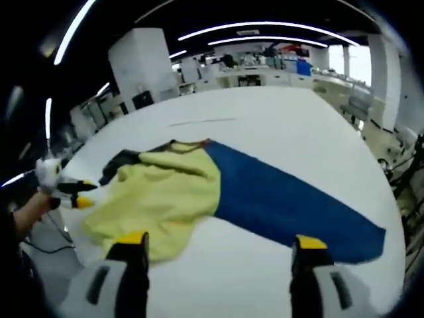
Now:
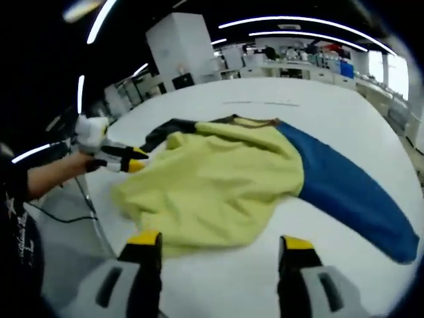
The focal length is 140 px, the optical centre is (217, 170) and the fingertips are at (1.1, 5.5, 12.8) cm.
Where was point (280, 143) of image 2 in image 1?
[203, 166]
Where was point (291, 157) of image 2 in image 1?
[211, 179]
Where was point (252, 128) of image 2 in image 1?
[184, 153]
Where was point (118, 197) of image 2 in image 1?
[86, 228]
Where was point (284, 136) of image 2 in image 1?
[210, 158]
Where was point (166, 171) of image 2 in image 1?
[117, 202]
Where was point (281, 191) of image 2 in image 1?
[197, 212]
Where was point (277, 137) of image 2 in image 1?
[203, 160]
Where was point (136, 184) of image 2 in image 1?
[97, 216]
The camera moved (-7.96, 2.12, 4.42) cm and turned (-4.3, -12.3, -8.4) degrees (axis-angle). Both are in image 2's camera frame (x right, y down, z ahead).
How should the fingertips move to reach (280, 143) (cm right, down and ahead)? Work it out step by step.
Same point in image 1: (203, 166)
Lens distortion: too large to triangulate
Depth ≈ 23.4 cm
Right of the camera ≈ 11.4 cm
Down from the camera ≈ -5.0 cm
From the fingertips = (right, down, depth) - fingertips = (11.4, -5.0, 23.4) - (1.1, 5.5, 12.8) = (10.3, -10.5, 10.6) cm
Would the fingertips close on that exact spot? no
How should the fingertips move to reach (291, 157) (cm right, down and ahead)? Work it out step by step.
Same point in image 1: (211, 179)
Lens distortion: too large to triangulate
Depth ≈ 20.6 cm
Right of the camera ≈ 12.0 cm
Down from the camera ≈ -2.2 cm
From the fingertips = (right, down, depth) - fingertips = (12.0, -2.2, 20.6) - (1.1, 5.5, 12.8) = (10.9, -7.7, 7.8) cm
Would the fingertips close on that exact spot? no
